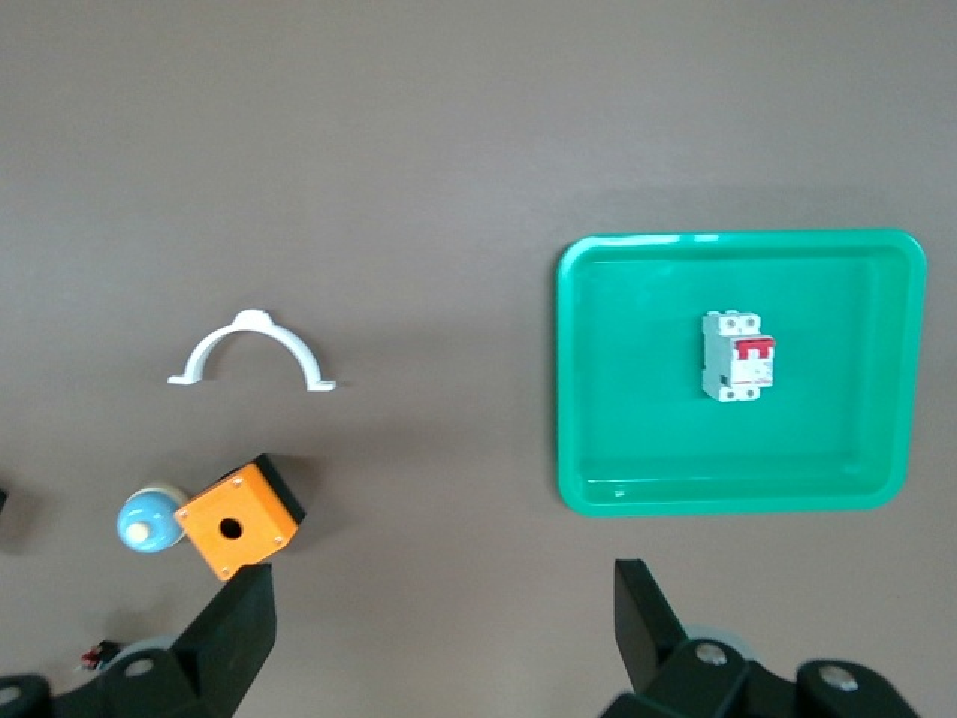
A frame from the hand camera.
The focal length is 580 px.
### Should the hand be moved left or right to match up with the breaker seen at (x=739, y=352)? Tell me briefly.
Easy: right.

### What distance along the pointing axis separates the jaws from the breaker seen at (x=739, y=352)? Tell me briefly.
32.9 cm along the approach axis.

